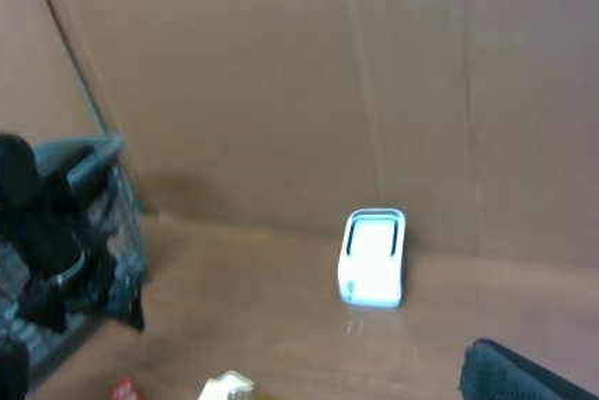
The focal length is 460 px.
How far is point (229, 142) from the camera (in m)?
0.893
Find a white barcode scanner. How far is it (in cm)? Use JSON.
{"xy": [373, 250], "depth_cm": 66.3}
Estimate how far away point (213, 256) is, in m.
0.905
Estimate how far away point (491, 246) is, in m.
0.680
